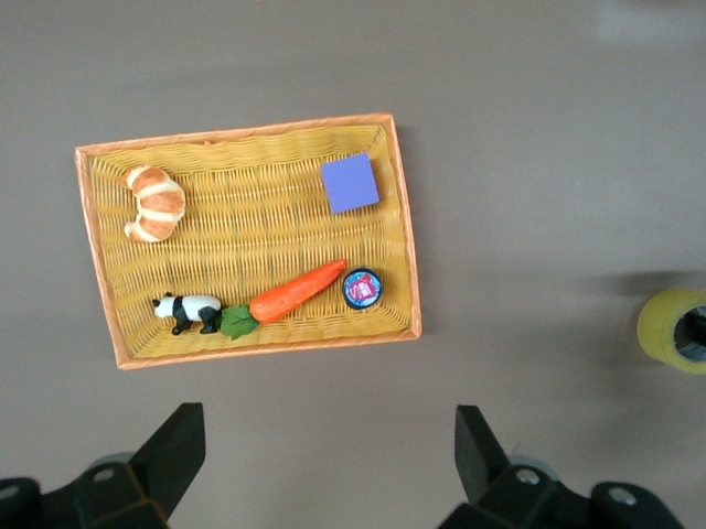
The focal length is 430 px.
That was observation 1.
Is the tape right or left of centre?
right
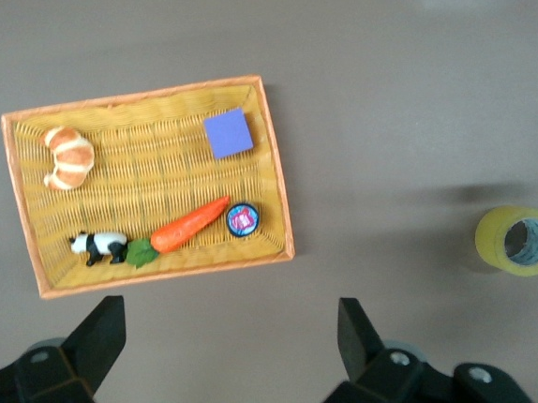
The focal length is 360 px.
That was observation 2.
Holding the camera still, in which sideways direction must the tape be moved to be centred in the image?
left
